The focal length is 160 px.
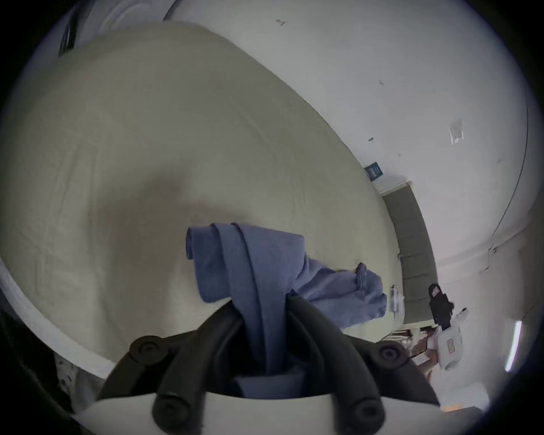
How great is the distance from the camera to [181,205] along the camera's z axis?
18.1 centimetres

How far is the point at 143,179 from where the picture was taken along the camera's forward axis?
0.157 meters

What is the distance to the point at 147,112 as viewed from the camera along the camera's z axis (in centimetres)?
17.4

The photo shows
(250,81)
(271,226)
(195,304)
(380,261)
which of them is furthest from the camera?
(380,261)

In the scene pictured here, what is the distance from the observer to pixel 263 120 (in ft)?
1.221

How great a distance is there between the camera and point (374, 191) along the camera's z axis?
43.30 inches

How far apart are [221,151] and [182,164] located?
0.076m

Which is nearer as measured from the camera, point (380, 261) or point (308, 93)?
point (380, 261)

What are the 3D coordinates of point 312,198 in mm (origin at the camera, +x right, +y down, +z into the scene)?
(100, -46, 388)

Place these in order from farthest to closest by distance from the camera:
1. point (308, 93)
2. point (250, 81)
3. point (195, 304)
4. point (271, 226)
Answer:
point (308, 93) → point (250, 81) → point (271, 226) → point (195, 304)

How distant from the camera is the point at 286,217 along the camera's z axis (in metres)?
0.300

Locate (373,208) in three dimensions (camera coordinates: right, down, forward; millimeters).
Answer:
(602, -52, 849)

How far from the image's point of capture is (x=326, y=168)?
53.3 centimetres

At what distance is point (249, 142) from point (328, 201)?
0.267 m

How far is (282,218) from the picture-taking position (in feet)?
0.958

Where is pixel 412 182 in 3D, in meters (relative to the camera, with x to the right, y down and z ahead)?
(1.361, -0.345, 1.171)

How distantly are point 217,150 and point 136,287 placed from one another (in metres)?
0.229

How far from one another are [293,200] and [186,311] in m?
0.274

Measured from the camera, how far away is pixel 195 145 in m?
0.220

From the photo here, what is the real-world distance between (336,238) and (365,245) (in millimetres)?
234

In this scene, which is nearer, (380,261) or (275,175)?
(275,175)

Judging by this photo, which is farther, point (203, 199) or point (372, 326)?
point (372, 326)

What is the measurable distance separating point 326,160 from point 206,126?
44.8 centimetres
